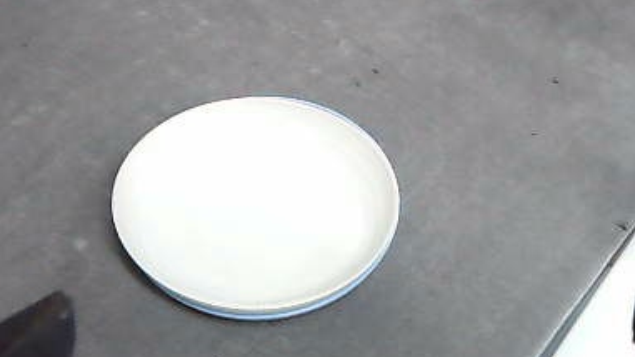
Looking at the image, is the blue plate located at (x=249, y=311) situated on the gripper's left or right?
Left

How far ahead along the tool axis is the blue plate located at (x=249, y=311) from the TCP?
32.1cm

